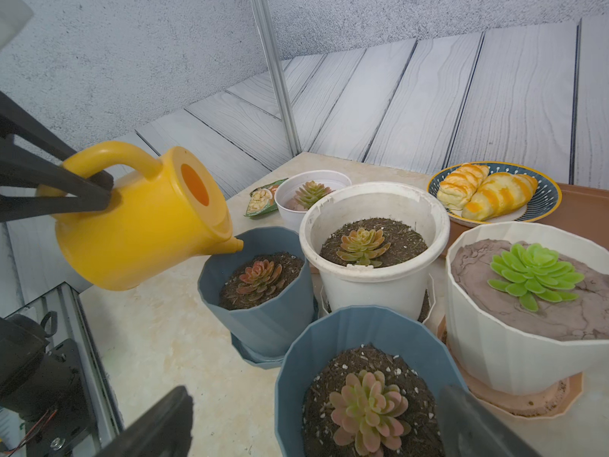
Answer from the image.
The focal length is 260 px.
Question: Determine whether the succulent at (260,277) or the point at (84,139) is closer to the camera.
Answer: the succulent at (260,277)

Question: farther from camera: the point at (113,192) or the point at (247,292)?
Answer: the point at (247,292)

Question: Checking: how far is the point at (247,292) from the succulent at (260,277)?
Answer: 23 millimeters

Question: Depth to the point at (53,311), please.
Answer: 502 millimeters

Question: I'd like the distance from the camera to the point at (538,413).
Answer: 219 millimeters

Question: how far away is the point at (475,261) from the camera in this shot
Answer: 245 millimeters

